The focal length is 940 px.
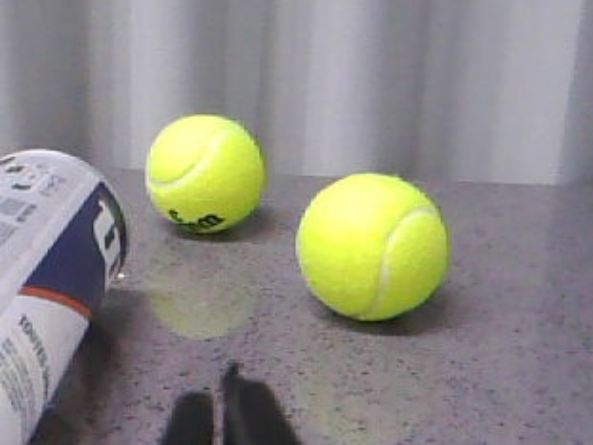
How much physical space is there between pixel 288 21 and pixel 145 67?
10.5 centimetres

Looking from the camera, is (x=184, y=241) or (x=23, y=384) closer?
(x=23, y=384)

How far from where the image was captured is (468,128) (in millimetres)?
692

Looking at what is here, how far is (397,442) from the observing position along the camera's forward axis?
0.334 metres

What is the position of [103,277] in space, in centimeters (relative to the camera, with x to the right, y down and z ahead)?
(-7.6, 2.2, 36.5)

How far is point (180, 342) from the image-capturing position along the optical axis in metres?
0.398

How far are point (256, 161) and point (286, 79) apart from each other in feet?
0.516

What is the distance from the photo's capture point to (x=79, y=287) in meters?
0.330

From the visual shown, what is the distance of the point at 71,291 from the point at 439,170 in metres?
0.427

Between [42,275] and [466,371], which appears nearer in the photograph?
[42,275]

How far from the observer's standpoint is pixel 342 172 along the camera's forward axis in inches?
26.49

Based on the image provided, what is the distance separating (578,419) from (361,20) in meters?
0.354

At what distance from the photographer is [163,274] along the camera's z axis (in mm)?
470

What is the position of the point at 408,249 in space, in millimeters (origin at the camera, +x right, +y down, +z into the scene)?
(47, 11, 406)

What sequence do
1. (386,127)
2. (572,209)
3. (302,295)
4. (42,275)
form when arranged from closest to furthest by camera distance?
(42,275), (302,295), (572,209), (386,127)

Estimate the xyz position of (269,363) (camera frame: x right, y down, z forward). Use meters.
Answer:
(-0.011, 0.057, 0.384)

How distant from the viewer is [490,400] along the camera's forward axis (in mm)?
368

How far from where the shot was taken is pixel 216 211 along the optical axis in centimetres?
51.5

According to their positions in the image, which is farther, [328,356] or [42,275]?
[328,356]

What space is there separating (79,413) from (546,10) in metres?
0.449

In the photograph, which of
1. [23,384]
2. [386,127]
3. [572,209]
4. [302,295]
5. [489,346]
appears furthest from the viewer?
[386,127]

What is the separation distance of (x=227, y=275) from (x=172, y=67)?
0.224m

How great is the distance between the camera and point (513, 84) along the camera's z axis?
671mm
